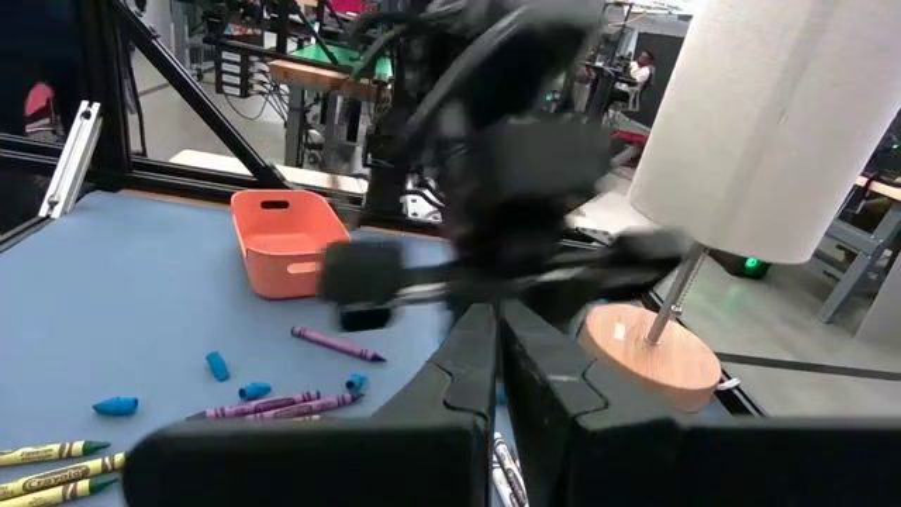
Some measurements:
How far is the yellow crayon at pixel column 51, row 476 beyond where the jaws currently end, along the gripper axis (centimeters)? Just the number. 10.3
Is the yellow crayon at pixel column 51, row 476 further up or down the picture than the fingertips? down
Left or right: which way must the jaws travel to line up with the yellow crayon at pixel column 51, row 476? left
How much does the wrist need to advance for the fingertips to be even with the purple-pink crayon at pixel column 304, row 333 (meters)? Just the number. 0.272
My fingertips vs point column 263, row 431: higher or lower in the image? higher
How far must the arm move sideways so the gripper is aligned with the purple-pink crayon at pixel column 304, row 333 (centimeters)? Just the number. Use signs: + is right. -14.7
